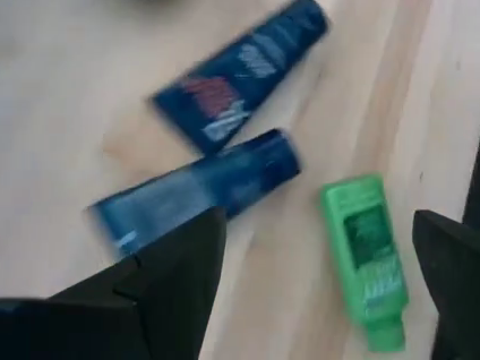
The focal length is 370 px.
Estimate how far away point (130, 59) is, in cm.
18.9
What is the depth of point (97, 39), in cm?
18.4
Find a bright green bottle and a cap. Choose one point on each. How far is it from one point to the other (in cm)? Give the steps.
Bright green bottle: pixel (366, 254), depth ≈ 19.8 cm
Cap: pixel (386, 331), depth ≈ 20.0 cm
Difference in the image plane ≈ 4.5 cm
Depth difference = 20.0 - 19.8 = 0.2 cm
Total distance = √(difference in the image plane² + depth difference²) = √(4.5² + 0.2²) = 4.5 cm
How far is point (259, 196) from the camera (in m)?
0.184
